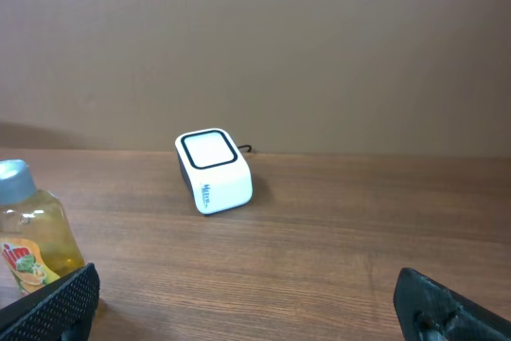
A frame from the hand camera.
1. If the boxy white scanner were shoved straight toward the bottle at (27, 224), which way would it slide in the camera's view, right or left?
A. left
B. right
A
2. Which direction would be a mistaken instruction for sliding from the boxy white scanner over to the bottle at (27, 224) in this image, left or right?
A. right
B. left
A
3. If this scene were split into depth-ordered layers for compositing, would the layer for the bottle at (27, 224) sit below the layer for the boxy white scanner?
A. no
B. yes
A
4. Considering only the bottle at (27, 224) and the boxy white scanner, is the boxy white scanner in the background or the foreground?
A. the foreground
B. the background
B
